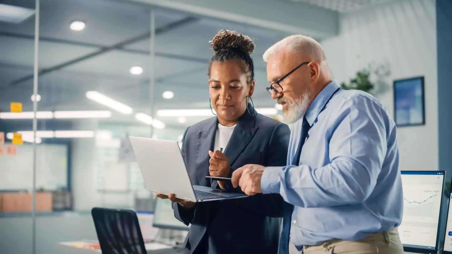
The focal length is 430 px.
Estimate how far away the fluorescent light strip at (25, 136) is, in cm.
372.9
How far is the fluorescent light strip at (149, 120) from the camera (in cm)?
452.0
